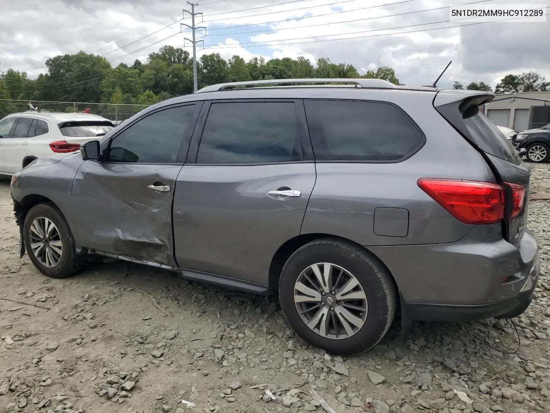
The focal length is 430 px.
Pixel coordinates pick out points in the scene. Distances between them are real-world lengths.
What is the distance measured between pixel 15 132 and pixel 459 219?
9397 millimetres

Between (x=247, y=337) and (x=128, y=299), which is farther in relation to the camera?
(x=128, y=299)

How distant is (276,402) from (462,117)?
197cm

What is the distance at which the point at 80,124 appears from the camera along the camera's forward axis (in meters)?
8.42

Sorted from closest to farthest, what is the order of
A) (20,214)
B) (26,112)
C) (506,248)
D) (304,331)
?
(506,248), (304,331), (20,214), (26,112)

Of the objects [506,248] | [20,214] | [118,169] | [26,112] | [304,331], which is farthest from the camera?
[26,112]

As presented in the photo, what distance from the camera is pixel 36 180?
406 centimetres

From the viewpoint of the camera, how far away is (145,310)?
3.49 metres

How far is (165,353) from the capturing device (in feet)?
9.49

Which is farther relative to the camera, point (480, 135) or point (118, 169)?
point (118, 169)

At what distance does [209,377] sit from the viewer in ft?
8.66

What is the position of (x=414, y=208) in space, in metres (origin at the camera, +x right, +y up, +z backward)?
(0.77, -0.01, -2.37)

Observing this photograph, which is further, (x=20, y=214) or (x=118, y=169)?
(x=20, y=214)

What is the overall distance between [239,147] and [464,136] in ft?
4.89

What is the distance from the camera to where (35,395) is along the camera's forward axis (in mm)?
2475

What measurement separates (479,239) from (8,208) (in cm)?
776

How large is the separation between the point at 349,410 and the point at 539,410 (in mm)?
1033

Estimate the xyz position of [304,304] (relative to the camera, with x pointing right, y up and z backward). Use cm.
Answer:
(20, -65, -283)

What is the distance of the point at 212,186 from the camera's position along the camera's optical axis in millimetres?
3061

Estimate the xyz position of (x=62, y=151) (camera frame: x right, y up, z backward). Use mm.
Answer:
(-4042, 1044, -8102)

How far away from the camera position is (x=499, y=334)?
10.1ft

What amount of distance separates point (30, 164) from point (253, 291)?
9.39 feet

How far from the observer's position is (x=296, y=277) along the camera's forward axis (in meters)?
2.77
